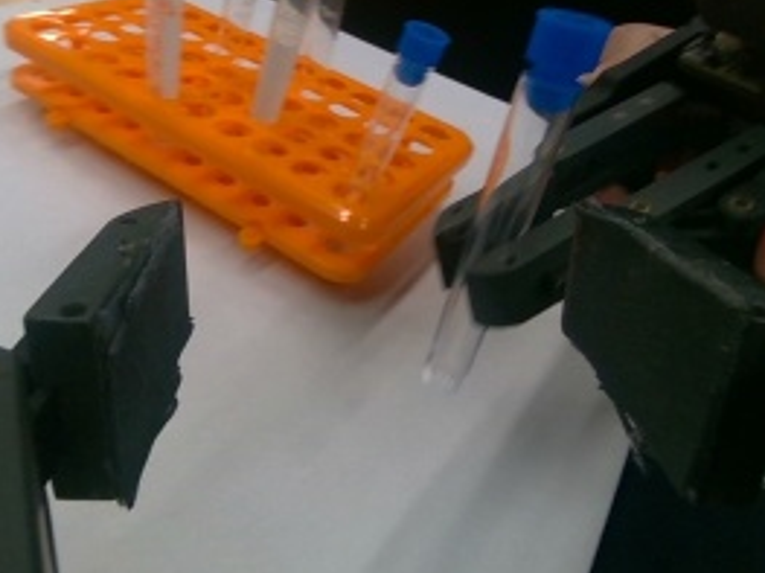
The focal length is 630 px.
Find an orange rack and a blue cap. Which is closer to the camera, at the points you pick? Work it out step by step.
Orange rack: at (266, 170), depth ≈ 28.1 cm
Blue cap: at (568, 36), depth ≈ 13.5 cm
Depths: 13.5 < 28.1
Answer: blue cap
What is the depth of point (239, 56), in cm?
37.0
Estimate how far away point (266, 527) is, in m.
0.20
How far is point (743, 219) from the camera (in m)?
0.15
